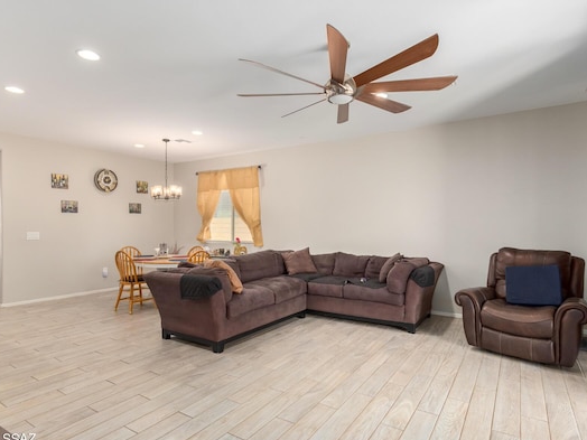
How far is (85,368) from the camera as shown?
314 cm

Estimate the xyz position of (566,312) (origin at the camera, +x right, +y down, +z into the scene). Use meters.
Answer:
(2.35, 0.80, 2.96)

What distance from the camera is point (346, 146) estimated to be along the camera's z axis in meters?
5.76

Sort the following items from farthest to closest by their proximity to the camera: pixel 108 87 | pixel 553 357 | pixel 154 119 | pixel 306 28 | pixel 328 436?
pixel 154 119, pixel 108 87, pixel 553 357, pixel 306 28, pixel 328 436

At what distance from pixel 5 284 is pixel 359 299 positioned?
17.7 ft

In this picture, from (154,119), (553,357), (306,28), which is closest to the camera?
(306,28)

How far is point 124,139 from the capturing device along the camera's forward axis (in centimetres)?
580

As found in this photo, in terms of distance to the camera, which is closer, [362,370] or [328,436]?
[328,436]

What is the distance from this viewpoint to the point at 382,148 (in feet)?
17.7

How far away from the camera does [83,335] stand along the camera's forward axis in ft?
13.4

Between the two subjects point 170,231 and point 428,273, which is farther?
point 170,231

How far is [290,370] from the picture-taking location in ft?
10.1

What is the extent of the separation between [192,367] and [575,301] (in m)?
3.49

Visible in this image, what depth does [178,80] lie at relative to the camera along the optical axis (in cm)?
341

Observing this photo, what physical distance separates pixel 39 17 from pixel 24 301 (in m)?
4.96

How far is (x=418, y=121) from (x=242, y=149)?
10.7 feet

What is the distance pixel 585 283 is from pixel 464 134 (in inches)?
90.9

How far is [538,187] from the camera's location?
4253 mm

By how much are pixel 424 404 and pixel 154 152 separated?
632cm

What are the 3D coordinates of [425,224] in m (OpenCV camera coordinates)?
(1.91, 0.07, 5.03)

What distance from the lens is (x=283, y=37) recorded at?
264cm

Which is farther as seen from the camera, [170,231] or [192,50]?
[170,231]

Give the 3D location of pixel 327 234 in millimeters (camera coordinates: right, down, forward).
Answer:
(588, 250, 5955)
